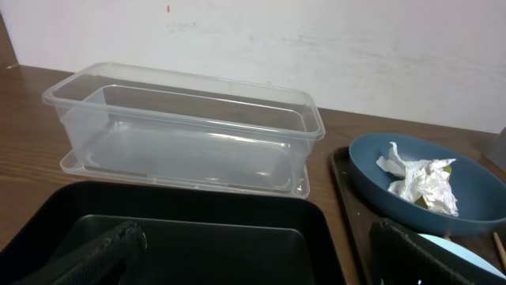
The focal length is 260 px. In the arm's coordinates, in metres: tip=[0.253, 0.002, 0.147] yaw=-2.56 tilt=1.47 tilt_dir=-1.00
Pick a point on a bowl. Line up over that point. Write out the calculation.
Bowl: at (478, 189)
Spot straight below the gripper: below the picture
Gap right in the picture ≈ 0.336 m
Gap up in the picture ≈ 0.207 m
Picture right, in the arm's axes = (cos(yaw), sin(yaw)) = (cos(-2.56), sin(-2.56)) = (-0.836, -0.549)
Picture up, in the arm's axes = (-sin(yaw), cos(yaw)) = (0.549, -0.836)
Move = gap right * picture right + gap up * picture up = 0.336 * (-0.836, -0.549) + 0.207 * (0.549, -0.836) = (-0.167, -0.358) m
Goal = tip + move = (0.253, 0.002) + (-0.167, -0.358) = (0.086, -0.356) m
Length of the move = sqrt((-0.167)^2 + (-0.358)^2) = 0.395 m
Lined up already (within 0.02 m)? 0.395 >= 0.02, so no
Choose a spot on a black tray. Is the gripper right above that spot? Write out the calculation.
Black tray: at (227, 238)
Spot straight below the gripper: below the picture
Gap right in the picture ≈ -0.004 m
Gap up in the picture ≈ 0.115 m
Picture right, in the arm's axes = (cos(yaw), sin(yaw)) = (cos(-2.56), sin(-2.56)) = (-0.836, -0.549)
Picture up, in the arm's axes = (-sin(yaw), cos(yaw)) = (0.549, -0.836)
Move = gap right * picture right + gap up * picture up = -0.004 * (-0.836, -0.549) + 0.115 * (0.549, -0.836) = (0.066, -0.094) m
Goal = tip + move = (0.253, 0.002) + (0.066, -0.094) = (0.319, -0.092) m
Length of the move = sqrt(0.066^2 + (-0.094)^2) = 0.115 m
Lined up (within 0.02 m)? 0.115 >= 0.02, so no
